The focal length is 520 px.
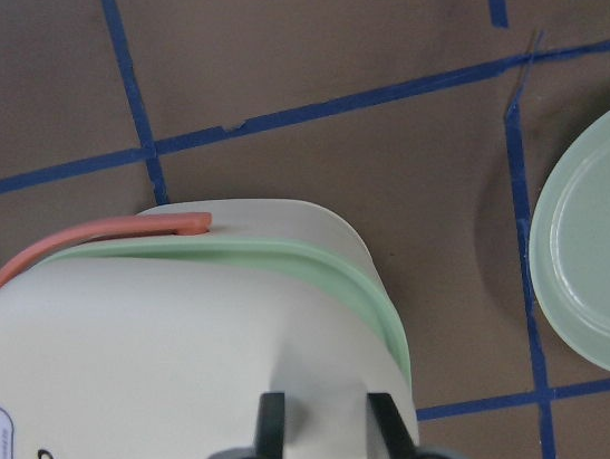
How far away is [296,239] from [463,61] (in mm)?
196

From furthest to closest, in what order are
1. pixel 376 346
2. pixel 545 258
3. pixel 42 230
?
pixel 42 230, pixel 545 258, pixel 376 346

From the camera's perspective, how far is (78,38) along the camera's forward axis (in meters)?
0.342

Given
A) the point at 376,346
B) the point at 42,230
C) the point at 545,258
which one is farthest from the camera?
the point at 42,230

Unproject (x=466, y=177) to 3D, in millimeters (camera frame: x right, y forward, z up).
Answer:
(110, 354, 36)

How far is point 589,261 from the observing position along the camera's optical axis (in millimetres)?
354

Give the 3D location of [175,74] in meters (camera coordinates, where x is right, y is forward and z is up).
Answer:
(-0.087, 0.346, 0.104)

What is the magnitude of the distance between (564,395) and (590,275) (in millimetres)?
98

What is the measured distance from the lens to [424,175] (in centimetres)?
35.5

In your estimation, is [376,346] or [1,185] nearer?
[376,346]

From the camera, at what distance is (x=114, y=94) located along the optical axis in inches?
13.80

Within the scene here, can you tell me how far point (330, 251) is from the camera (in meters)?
0.212

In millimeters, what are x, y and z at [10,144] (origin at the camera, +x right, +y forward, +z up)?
(-210, 362, 60)

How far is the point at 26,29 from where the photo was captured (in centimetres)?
34.2

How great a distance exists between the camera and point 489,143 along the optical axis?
1.144ft

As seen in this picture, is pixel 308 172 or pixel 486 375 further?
pixel 486 375

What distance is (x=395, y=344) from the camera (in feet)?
0.684

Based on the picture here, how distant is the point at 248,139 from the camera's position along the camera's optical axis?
354mm

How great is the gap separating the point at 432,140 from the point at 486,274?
0.339 feet

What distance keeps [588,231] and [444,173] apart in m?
0.102

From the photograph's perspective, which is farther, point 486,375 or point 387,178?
point 486,375

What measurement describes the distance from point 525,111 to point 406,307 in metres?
0.156

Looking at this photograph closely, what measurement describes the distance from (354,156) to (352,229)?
0.050 m
